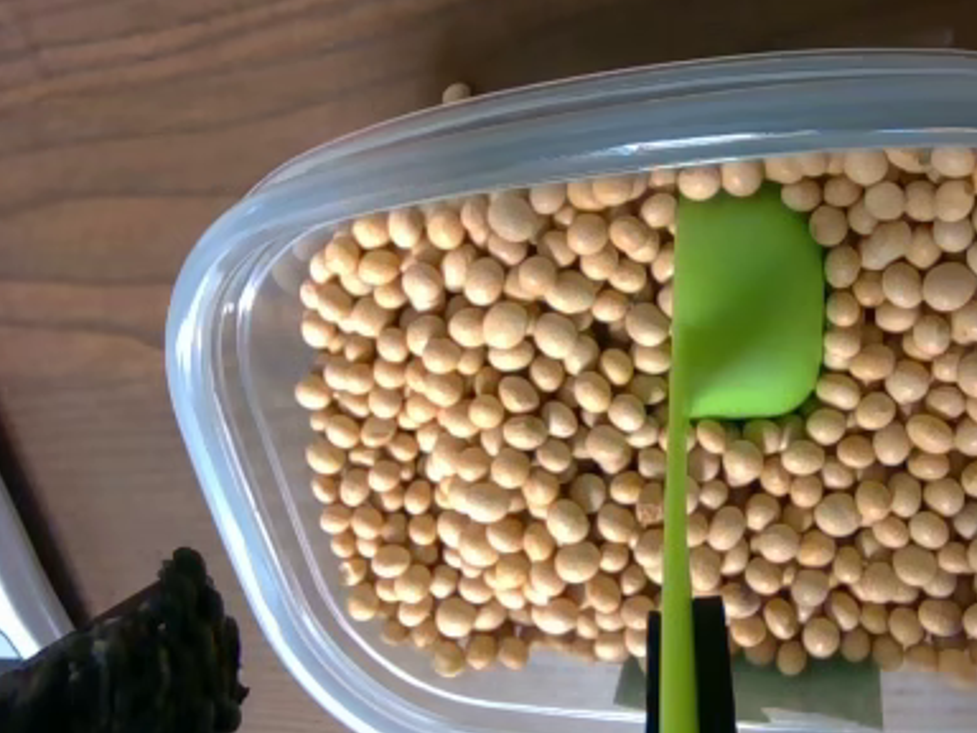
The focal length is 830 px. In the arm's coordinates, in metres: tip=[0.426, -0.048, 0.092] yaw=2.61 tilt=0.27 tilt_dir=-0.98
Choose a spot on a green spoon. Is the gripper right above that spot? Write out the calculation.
Green spoon: pixel (746, 365)
Going straight down, the gripper lands at: (684, 426)
Offset right in the picture ≈ 0.009 m
Offset up in the picture ≈ 0.014 m
Picture right, in the arm's axes = (cos(yaw), sin(yaw)) = (cos(2.61), sin(2.61)) = (-0.862, 0.507)
Picture up, in the arm's axes = (-sin(yaw), cos(yaw)) = (-0.507, -0.862)
Move = offset right · picture right + offset up · picture up = 0.009 · (-0.862, 0.507) + 0.014 · (-0.507, -0.862) = (-0.015, -0.008) m
New position = tip + move = (0.426, -0.048) + (-0.015, -0.008) = (0.411, -0.056) m
Length of the move = √((-0.015)² + (-0.008)²) = 0.017 m
Lined up (within 0.02 m)? 0.017 < 0.02, so yes
